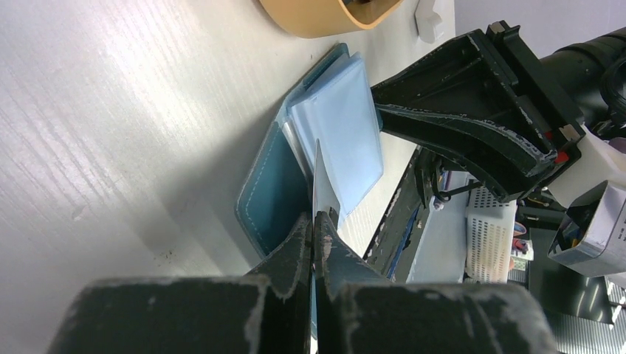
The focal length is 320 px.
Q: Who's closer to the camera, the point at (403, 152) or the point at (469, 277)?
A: the point at (403, 152)
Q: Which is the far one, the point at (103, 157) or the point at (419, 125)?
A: the point at (419, 125)
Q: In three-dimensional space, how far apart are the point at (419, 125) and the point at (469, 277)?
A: 87.6 cm
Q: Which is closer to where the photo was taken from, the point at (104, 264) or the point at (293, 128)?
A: the point at (104, 264)
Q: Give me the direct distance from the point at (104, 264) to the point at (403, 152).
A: 30.8 cm
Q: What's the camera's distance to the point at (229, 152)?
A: 14.1 cm
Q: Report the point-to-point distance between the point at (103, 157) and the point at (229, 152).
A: 5.1 cm
